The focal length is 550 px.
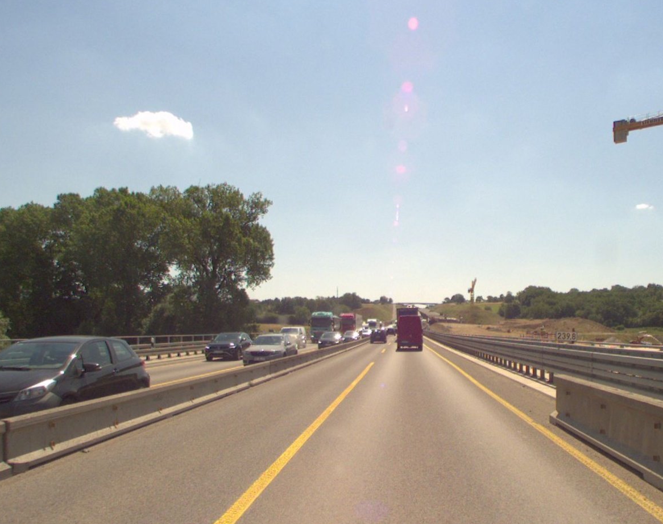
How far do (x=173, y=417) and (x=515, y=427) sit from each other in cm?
604

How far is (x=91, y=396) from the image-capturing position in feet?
30.2

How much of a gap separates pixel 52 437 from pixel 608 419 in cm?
689

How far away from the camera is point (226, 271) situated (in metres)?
80.5

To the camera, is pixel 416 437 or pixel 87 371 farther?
pixel 87 371

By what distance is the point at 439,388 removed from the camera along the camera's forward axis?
14.3m

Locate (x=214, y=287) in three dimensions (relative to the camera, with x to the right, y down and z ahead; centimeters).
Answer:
(-1554, 362, 7703)

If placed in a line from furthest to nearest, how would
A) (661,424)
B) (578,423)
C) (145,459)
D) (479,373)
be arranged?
(479,373) > (578,423) > (145,459) > (661,424)

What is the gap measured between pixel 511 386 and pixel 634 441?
9052 mm

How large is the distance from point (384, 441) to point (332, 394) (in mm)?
5881

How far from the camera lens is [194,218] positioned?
80.2m

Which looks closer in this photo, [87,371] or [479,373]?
[87,371]

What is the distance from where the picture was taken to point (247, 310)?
79.2 metres

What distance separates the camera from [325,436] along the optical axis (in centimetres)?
804

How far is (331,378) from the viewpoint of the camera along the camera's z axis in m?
17.8

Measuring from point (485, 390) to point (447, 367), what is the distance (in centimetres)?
875

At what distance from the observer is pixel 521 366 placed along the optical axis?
18.6 m

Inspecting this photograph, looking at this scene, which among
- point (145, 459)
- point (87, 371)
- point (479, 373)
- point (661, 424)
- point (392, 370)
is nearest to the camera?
point (661, 424)

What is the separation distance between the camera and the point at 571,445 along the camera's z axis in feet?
22.3

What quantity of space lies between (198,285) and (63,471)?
70.5 meters

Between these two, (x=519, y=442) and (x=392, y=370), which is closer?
(x=519, y=442)

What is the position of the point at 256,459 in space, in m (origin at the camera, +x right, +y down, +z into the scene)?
(-0.90, 2.39, 6.62)

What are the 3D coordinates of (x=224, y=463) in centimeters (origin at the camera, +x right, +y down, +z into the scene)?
(-123, 234, 640)
